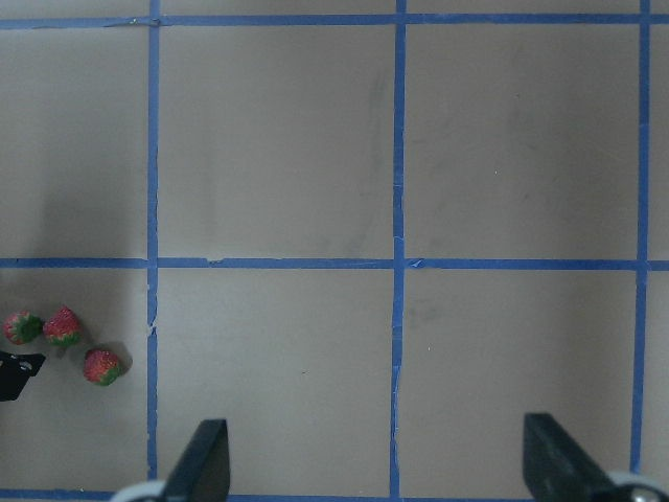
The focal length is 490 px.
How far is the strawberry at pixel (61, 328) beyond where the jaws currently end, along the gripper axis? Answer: I'd say 0.290m.
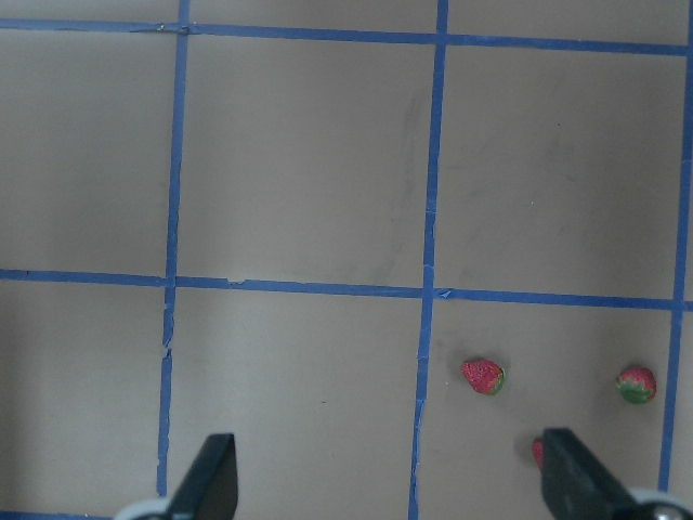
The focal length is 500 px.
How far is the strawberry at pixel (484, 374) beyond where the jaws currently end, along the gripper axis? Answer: I'd say 0.285m.
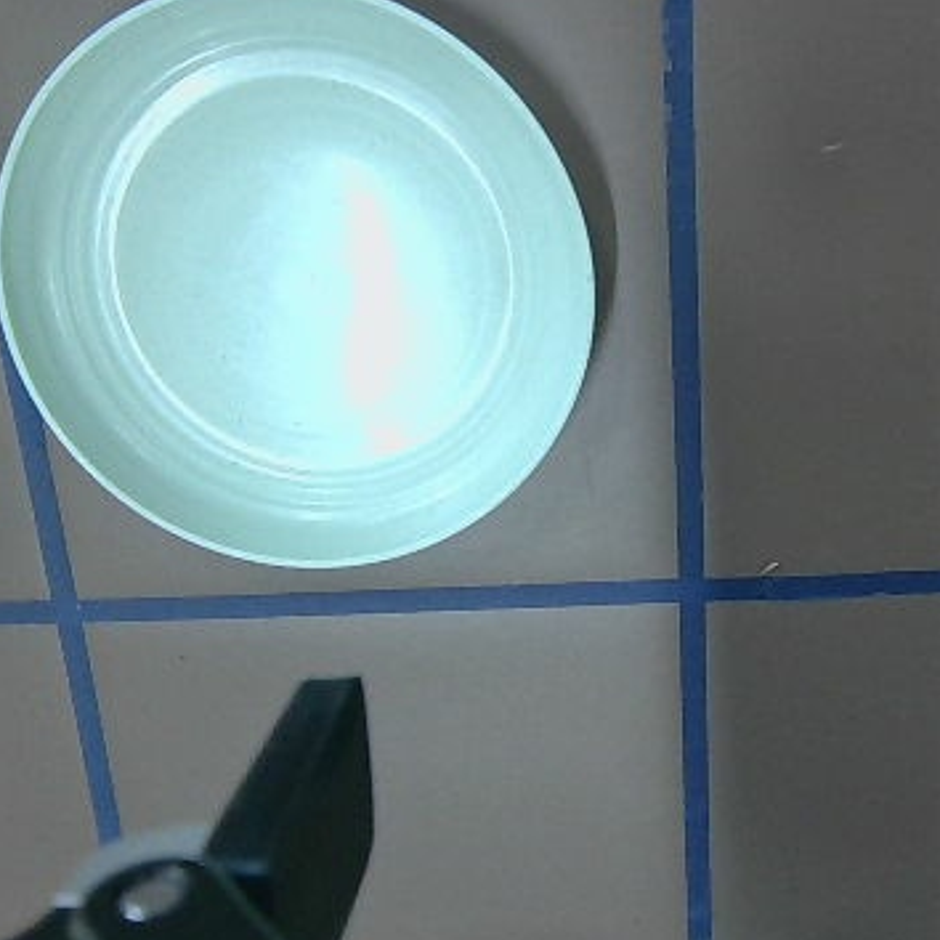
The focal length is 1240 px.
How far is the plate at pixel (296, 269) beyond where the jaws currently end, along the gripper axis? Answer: I'd say 0.277m.
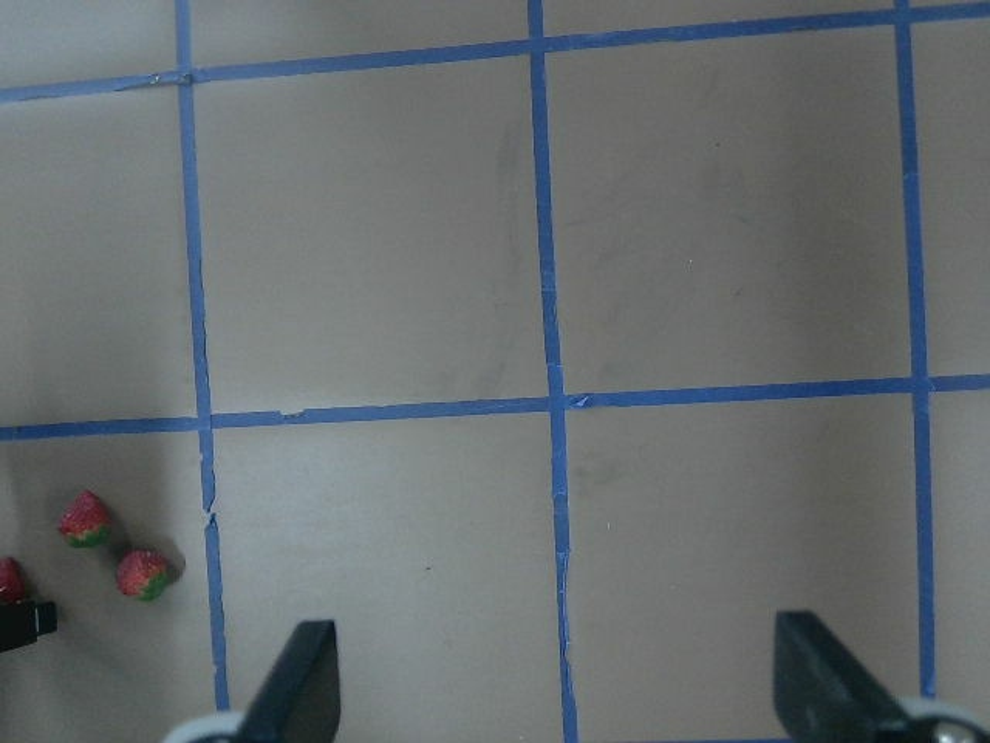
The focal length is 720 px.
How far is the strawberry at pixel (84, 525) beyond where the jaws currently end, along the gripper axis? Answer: I'd say 0.307m.
